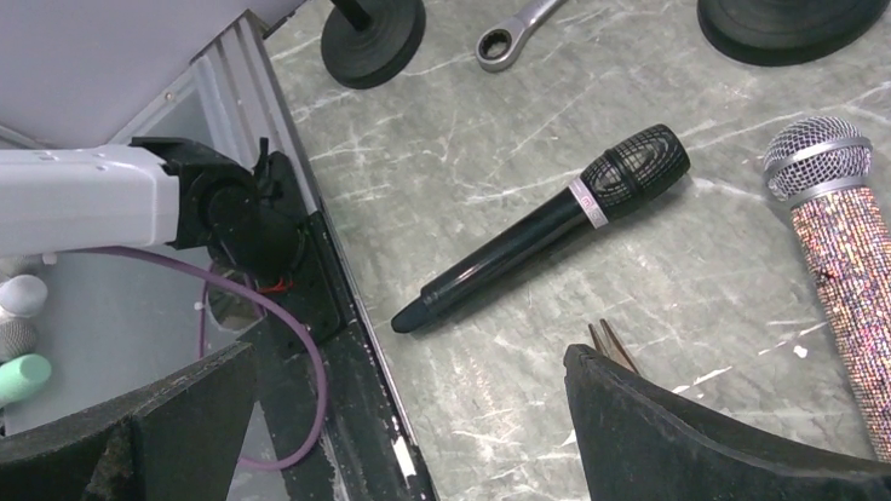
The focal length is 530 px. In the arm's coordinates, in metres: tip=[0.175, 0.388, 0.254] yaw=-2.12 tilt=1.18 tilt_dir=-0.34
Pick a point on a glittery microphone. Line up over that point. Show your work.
Glittery microphone: at (820, 151)
Going straight down, the gripper lands at: (577, 396)
Error right in the picture ≈ 0.148 m
Error up in the picture ≈ 0.122 m
Picture right, in the arm's axes = (cos(yaw), sin(yaw)) = (cos(-2.12), sin(-2.12)) = (-0.522, -0.853)
Picture up, in the arm's axes = (-sin(yaw), cos(yaw)) = (0.853, -0.522)
Move = error right × picture right + error up × picture up = 0.148 × (-0.522, -0.853) + 0.122 × (0.853, -0.522) = (0.027, -0.190) m
Goal = tip + move = (0.175, 0.388) + (0.027, -0.190) = (0.202, 0.198) m
Length of the move = √(0.027² + (-0.190)²) = 0.192 m
Lined up before moving (within 0.02 m)? 0.192 ≥ 0.02, so no
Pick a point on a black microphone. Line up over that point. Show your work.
Black microphone: at (644, 163)
Going straight down, the gripper lands at: (577, 396)
Error right in the picture ≈ 0.060 m
Error up in the picture ≈ 0.141 m
Picture right, in the arm's axes = (cos(yaw), sin(yaw)) = (cos(-2.12), sin(-2.12)) = (-0.522, -0.853)
Picture up, in the arm's axes = (-sin(yaw), cos(yaw)) = (0.853, -0.522)
Move = error right × picture right + error up × picture up = 0.060 × (-0.522, -0.853) + 0.141 × (0.853, -0.522) = (0.089, -0.125) m
Goal = tip + move = (0.175, 0.388) + (0.089, -0.125) = (0.264, 0.263) m
Length of the move = √(0.089² + (-0.125)²) = 0.153 m
Lined up before moving (within 0.02 m)? 0.153 ≥ 0.02, so no
